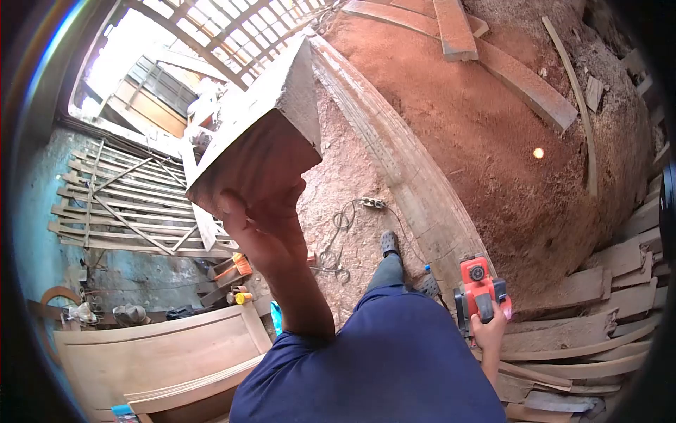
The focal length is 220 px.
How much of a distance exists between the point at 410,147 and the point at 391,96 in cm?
39.7

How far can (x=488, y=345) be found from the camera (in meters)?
0.33

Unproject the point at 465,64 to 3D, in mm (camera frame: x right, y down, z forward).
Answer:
(456, -559, 588)

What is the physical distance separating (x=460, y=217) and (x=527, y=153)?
1.270ft

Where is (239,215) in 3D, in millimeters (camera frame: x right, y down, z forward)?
(-87, 3, 163)

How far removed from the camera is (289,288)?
24.9 cm

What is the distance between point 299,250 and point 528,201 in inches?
33.50

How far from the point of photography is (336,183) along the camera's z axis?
66.57 inches

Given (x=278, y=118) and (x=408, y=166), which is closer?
(x=278, y=118)

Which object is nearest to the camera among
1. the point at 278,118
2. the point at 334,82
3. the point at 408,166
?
the point at 278,118

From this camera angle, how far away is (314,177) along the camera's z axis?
1.78 metres

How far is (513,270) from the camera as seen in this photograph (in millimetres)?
819

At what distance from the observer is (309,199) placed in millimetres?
1767

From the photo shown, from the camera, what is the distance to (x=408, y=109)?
2.815 ft

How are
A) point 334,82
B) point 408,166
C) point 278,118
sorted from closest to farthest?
point 278,118 < point 408,166 < point 334,82

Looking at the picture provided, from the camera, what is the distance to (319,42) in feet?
3.58

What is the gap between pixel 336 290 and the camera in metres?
1.58

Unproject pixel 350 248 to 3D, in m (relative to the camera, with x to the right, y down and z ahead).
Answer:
(0.036, 0.271, 1.592)

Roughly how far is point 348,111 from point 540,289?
1.32 meters

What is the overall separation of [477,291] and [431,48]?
913mm

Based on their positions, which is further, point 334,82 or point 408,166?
point 334,82

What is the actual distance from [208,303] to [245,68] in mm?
2439
